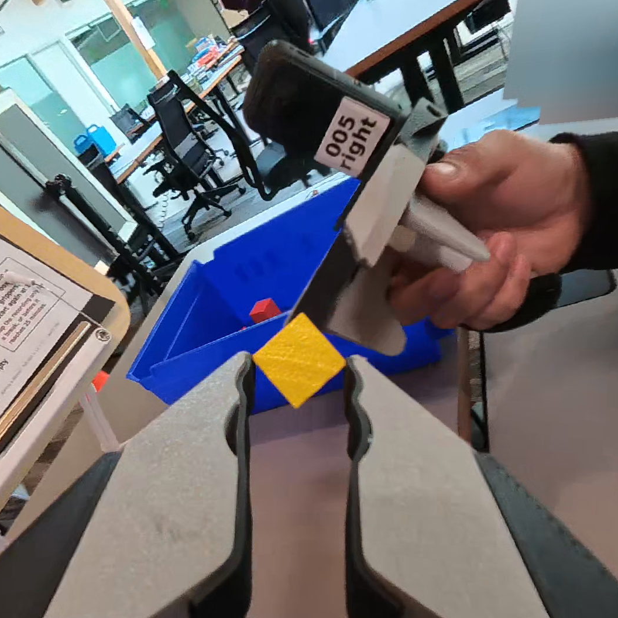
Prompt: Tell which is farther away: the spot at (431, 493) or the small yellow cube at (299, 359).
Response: the small yellow cube at (299, 359)

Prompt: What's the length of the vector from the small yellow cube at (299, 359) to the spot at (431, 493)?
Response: about 6.4 cm

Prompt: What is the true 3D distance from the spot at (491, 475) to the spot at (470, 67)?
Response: about 384.9 cm

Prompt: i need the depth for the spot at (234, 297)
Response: about 62.2 cm

